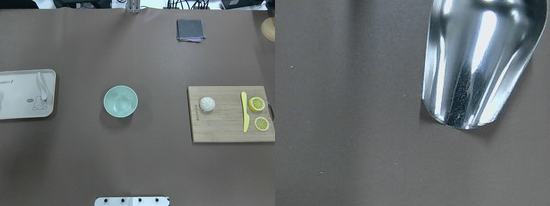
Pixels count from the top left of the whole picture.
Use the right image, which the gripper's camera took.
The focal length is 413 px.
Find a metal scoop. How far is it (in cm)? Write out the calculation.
Position in the image: (485, 36)
Edge pixels: (428, 21), (532, 55)
Size in the image = √((532 - 428)² + (55 - 21)²) = 109 px
Actual size ≈ 9.4 cm
Distance = focal length · actual size / size in the image = 413 · 9.4 / 109 = 35.6 cm
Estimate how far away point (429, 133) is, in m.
0.382
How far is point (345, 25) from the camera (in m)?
0.389
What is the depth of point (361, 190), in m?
0.380
